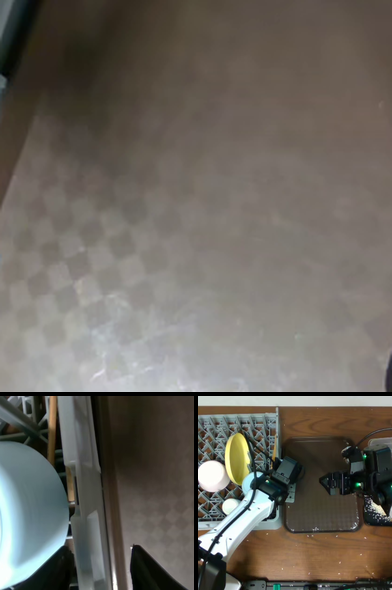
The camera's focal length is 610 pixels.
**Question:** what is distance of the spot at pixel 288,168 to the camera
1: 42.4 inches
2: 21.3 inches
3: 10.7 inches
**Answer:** 3: 10.7 inches

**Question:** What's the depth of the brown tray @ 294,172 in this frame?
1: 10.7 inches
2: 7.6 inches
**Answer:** 1: 10.7 inches

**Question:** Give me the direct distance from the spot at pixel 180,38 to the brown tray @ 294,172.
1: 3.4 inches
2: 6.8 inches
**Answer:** 1: 3.4 inches

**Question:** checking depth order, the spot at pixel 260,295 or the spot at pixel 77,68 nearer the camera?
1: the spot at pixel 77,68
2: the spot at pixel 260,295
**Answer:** 2: the spot at pixel 260,295

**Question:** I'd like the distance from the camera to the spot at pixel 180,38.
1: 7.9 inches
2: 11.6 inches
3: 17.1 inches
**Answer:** 2: 11.6 inches

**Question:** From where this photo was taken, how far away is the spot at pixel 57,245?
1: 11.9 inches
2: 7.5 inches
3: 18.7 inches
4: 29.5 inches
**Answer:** 1: 11.9 inches

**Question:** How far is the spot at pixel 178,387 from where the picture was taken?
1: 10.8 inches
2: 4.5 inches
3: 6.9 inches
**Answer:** 1: 10.8 inches

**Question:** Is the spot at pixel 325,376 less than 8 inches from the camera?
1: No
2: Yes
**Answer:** 1: No

